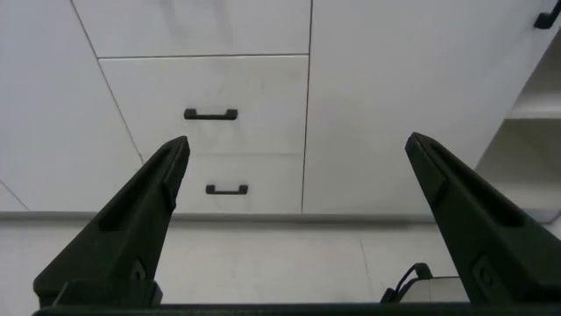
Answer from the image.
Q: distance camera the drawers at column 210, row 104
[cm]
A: 55.7
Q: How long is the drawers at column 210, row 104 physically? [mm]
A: 363
